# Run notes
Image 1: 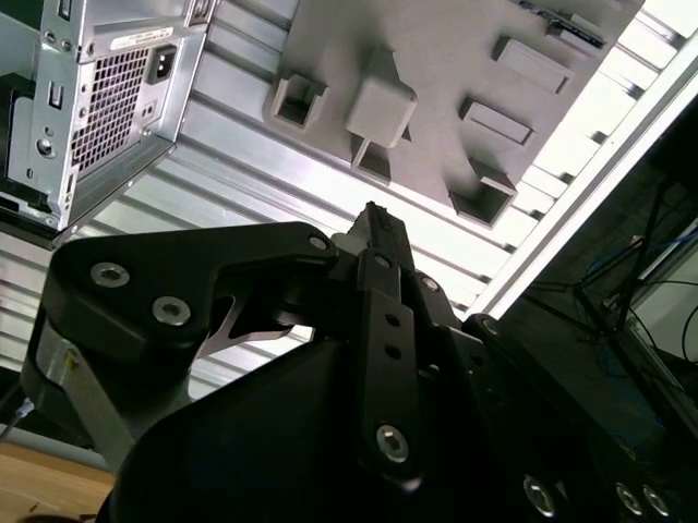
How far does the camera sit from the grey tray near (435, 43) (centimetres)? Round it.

The depth is 31 cm.

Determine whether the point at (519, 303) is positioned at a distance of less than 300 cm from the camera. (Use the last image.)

Yes.

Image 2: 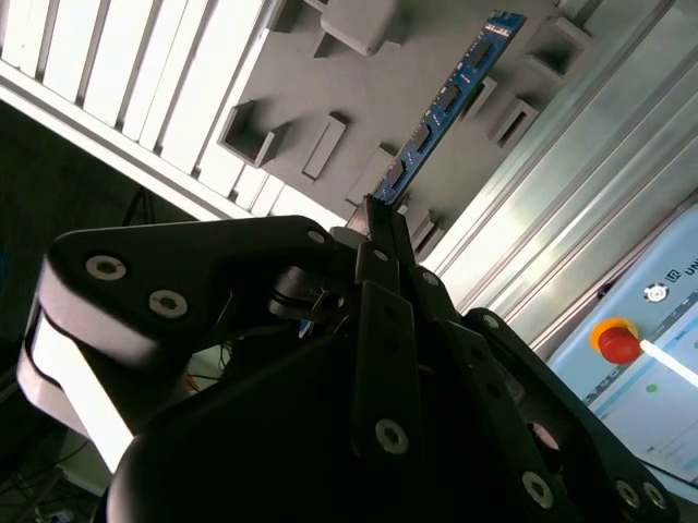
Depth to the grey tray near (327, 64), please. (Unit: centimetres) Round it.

Estimated at 33 cm.

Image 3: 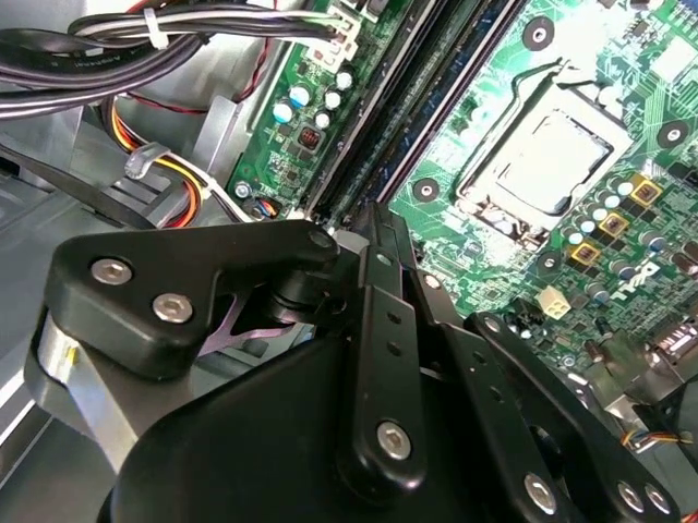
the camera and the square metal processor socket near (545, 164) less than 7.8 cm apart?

No.

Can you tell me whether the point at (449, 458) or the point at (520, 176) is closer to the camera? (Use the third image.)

The nearer one is the point at (449, 458).

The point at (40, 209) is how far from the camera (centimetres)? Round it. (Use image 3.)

Approximately 14 cm.

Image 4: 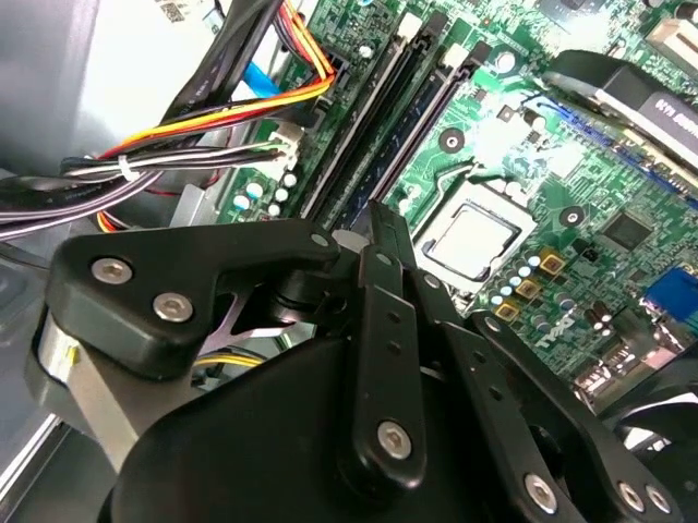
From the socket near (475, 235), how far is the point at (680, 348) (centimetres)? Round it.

Roughly 13 cm in a straight line.

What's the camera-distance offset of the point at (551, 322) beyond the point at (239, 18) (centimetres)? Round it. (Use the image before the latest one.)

It's 12 cm deeper.

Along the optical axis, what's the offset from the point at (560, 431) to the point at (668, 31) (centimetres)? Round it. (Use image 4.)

Around 7 cm deeper.

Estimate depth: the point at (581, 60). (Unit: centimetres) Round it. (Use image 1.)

The depth is 31 cm.

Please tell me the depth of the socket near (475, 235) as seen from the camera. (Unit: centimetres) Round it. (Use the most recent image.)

Close to 22 cm.

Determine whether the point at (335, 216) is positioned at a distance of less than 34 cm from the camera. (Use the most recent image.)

Yes.

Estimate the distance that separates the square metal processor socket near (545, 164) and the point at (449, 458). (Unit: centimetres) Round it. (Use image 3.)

~15 cm

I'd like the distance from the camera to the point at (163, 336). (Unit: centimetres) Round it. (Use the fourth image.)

Estimated at 7 cm.

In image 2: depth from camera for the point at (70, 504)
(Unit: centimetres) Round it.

Maybe 205 cm.

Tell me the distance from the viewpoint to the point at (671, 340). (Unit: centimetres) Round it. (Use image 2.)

About 36 cm from the camera.

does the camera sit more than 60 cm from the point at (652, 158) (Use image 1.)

Yes.

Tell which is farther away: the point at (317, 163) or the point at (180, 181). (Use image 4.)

The farther one is the point at (180, 181).

